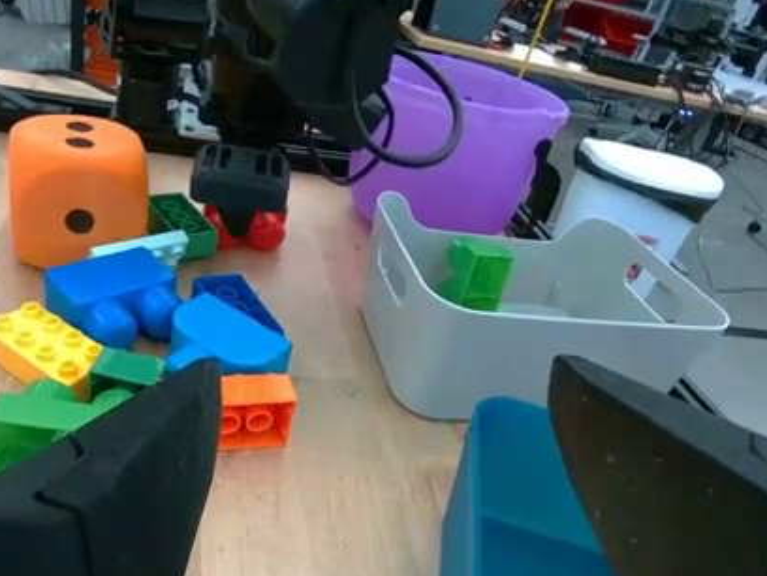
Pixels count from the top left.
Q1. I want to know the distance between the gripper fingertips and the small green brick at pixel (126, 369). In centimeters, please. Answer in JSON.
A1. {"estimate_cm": 20.6}

